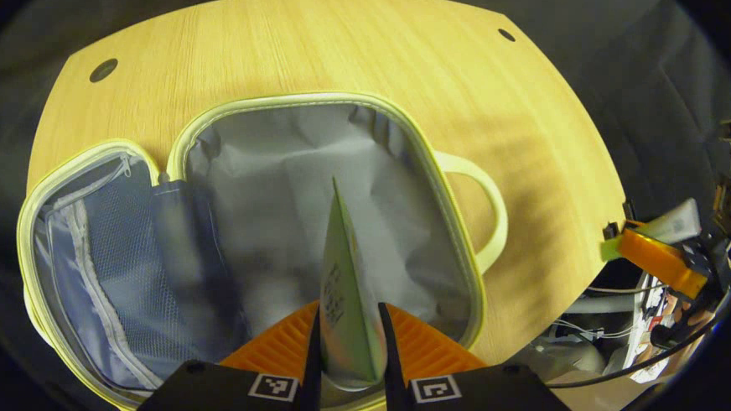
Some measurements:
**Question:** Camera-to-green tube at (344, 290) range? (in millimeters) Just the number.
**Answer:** 104

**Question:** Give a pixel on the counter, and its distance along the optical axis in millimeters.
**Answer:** (337, 47), 335 millimetres

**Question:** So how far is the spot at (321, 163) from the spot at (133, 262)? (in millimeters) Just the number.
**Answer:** 225

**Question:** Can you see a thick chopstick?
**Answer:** no

